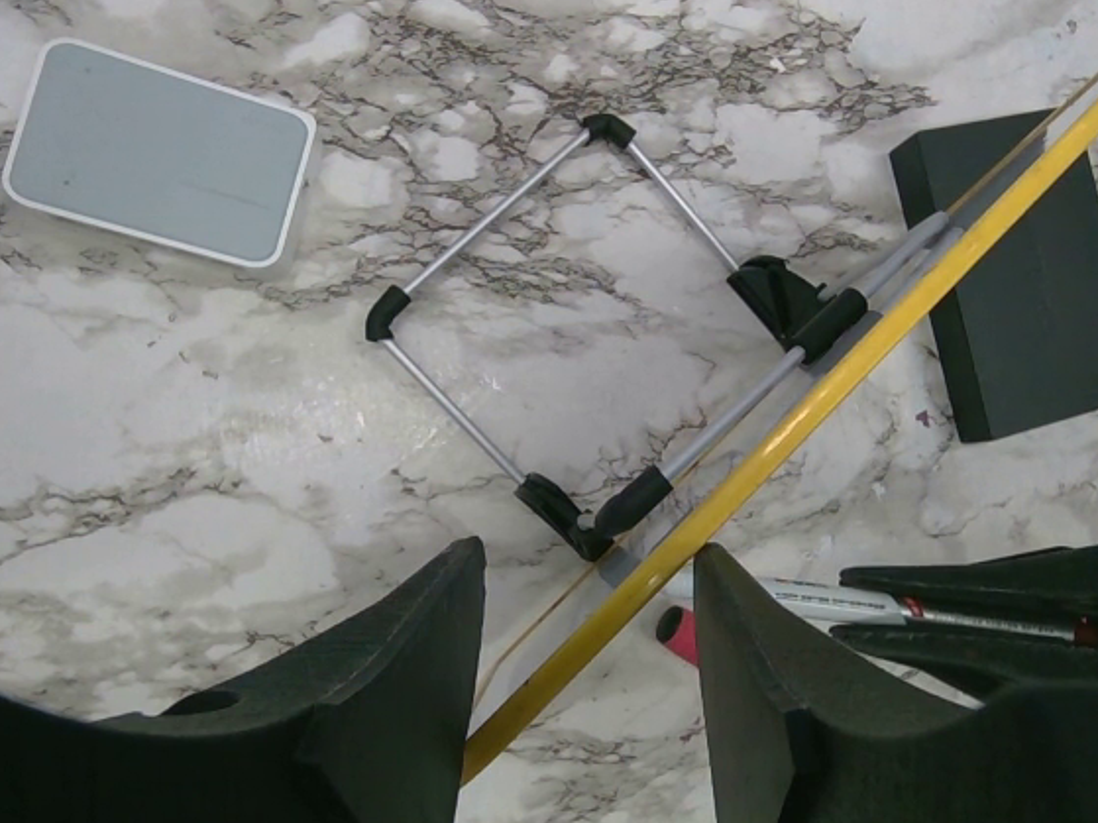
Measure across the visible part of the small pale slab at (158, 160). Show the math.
True span ≈ 7.0 cm
Edge pixels: (135, 238), (185, 75)
Span in pixels = √((185 - 135)² + (238 - 75)²) = 170 px
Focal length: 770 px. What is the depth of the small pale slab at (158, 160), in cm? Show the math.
Distance from the camera = focal length · true span / span in pixels = 770 · 7.0 / 170 = 31.7 cm
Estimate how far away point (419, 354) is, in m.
0.345
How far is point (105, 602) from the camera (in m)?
0.314
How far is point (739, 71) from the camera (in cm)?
38.4
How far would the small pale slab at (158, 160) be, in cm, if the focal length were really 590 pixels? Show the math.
Distance from the camera = focal length · true span / span in pixels = 590 · 7.0 / 170 = 24.3 cm
